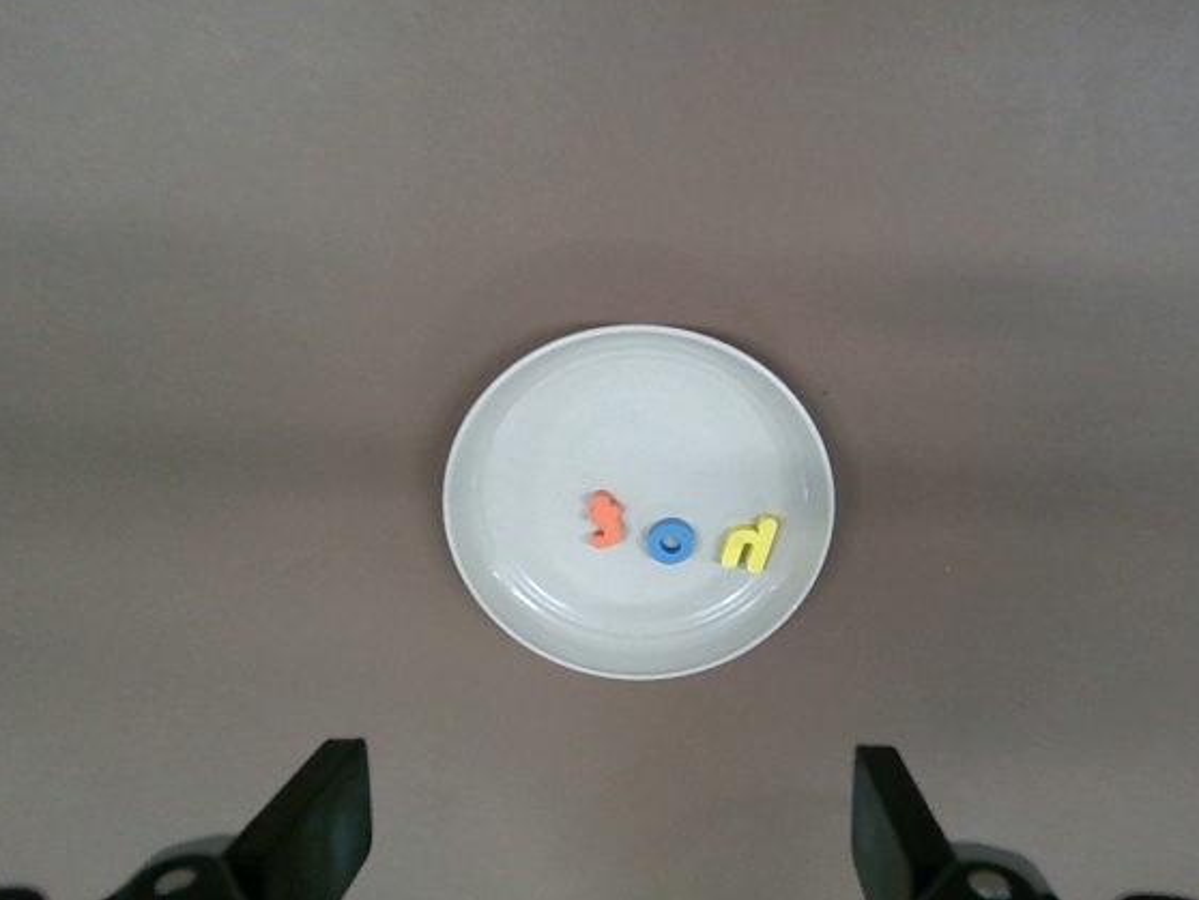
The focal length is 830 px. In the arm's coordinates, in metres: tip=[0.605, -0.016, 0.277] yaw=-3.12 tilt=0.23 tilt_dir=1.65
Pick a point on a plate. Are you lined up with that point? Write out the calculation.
Plate: at (656, 437)
Where the gripper would land: (638, 394)
Gap right in the picture: about 0.009 m
Gap up in the picture: about -0.023 m
Picture right, in the arm's axes = (cos(yaw), sin(yaw)) = (cos(-3.12), sin(-3.12)) = (-1.000, -0.022)
Picture up, in the arm's axes = (-sin(yaw), cos(yaw)) = (0.022, -1.000)
Move = gap right * picture right + gap up * picture up = 0.009 * (-1.000, -0.022) + (-0.023) * (0.022, -1.000) = (-0.010, 0.023) m
Goal = tip + move = (0.605, -0.016) + (-0.010, 0.023) = (0.595, 0.007) m
Length of the move = sqrt((-0.010)^2 + 0.023^2) = 0.025 m
Lined up (within 0.02 m)? 0.025 >= 0.02, so no
